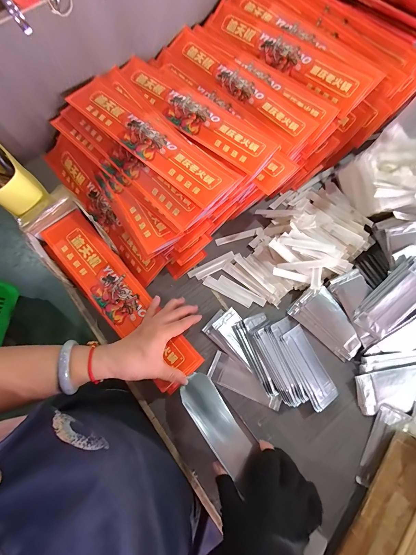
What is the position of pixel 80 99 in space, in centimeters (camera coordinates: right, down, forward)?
(-22.5, -31.3, 45.8)

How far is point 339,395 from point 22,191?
0.601m

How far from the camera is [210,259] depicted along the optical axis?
18.85 inches

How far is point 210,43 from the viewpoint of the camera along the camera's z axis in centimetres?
49.8

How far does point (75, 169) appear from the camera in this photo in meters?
0.494

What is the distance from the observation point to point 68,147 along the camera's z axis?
504 mm

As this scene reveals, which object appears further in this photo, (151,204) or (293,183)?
(293,183)

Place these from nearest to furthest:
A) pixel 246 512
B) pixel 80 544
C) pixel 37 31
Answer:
pixel 80 544
pixel 246 512
pixel 37 31

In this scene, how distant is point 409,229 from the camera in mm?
405

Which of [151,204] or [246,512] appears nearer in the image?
[246,512]

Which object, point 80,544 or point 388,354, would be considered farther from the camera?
point 388,354

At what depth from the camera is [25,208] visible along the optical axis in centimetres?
43.3

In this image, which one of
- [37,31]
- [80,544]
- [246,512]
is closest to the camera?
[80,544]

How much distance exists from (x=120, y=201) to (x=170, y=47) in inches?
13.11

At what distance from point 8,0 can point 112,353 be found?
481 mm

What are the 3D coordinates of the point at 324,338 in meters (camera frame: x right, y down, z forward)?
(0.196, 0.102, 0.436)

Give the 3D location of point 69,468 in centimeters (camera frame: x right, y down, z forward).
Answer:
(-11.4, 15.7, 21.4)

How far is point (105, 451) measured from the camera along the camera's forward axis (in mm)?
253

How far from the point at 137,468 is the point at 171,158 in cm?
40.3

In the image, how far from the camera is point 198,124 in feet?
1.431

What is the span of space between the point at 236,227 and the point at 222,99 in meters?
0.228

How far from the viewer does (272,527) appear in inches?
10.79

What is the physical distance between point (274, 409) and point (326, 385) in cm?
9.2
